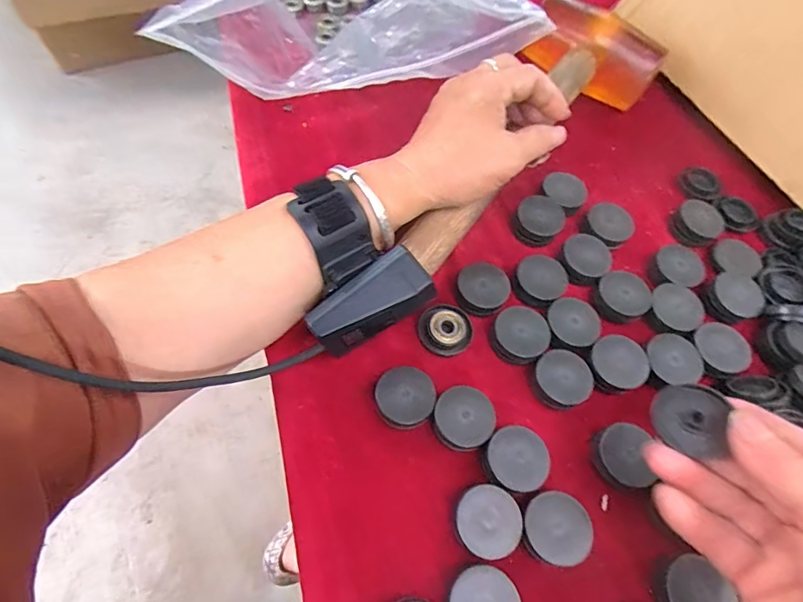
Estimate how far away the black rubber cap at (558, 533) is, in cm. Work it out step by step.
Edge pixels: (558, 491), (558, 567)
Physical span ≈ 3.8 cm
Span in the image = 567 − 491 = 76 px
Focal length ≈ 440 px
Depth = focal length × physical span / span in the image = 440 × 3.8 / 76 = 22.0 cm
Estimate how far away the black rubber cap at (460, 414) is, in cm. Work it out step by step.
Edge pixels: (464, 385), (464, 451)
Physical span ≈ 3.6 cm
Span in the image = 451 − 385 = 66 px
Depth = focal length × physical span / span in the image = 440 × 3.6 / 66 = 24.0 cm
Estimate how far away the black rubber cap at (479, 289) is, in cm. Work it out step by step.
Edge pixels: (455, 288), (511, 288)
Physical span ≈ 3.5 cm
Span in the image = 511 − 455 = 56 px
Depth = focal length × physical span / span in the image = 440 × 3.5 / 56 = 27.5 cm
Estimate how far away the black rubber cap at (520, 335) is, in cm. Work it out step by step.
Edge pixels: (490, 335), (551, 335)
Physical span ≈ 3.7 cm
Span in the image = 551 − 490 = 61 px
Depth = focal length × physical span / span in the image = 440 × 3.7 / 61 = 26.7 cm
